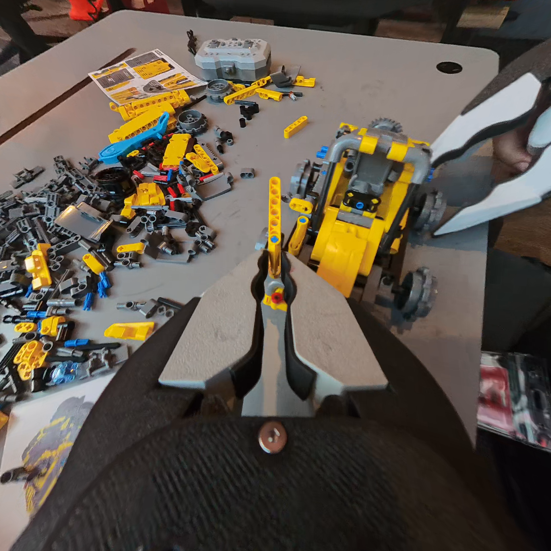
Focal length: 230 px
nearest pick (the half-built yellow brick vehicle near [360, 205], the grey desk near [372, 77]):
The half-built yellow brick vehicle.
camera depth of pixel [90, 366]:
16.8 centimetres.
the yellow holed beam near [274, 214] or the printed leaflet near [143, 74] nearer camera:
The yellow holed beam.
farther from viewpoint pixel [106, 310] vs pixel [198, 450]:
Pixel [106, 310].
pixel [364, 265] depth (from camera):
14.8 centimetres.
